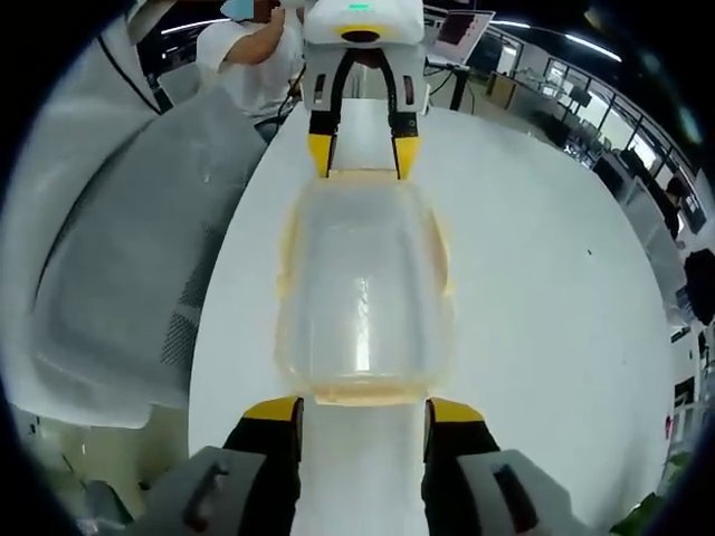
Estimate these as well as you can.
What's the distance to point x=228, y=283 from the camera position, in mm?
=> 223 mm.
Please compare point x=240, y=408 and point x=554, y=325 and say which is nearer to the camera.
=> Point x=240, y=408.
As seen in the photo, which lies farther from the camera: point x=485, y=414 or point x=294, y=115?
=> Point x=294, y=115.
